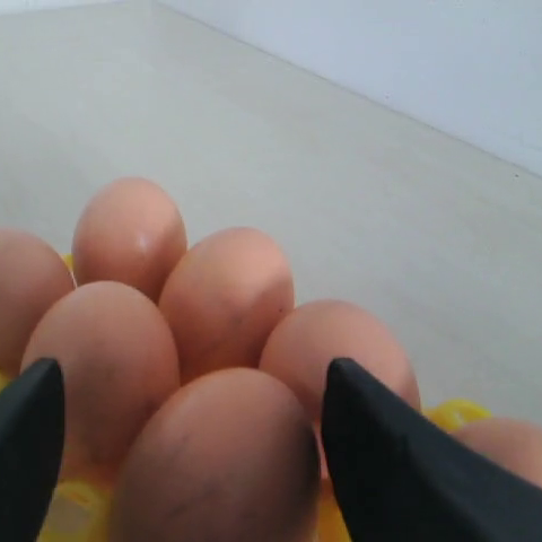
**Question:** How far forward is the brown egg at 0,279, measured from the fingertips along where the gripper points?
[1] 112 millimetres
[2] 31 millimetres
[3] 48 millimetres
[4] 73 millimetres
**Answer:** [3]

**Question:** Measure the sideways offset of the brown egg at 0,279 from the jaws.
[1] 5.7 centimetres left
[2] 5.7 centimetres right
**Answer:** [1]

